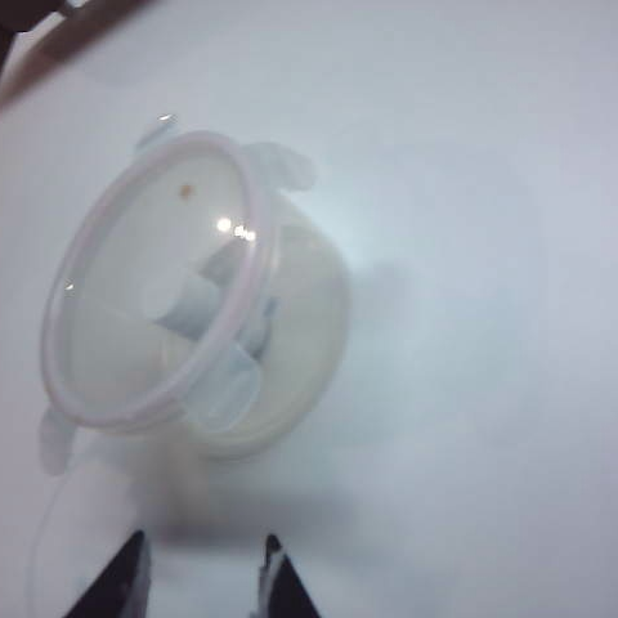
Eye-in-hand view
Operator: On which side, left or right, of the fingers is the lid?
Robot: left
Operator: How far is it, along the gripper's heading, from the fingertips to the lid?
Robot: approximately 19.9 cm
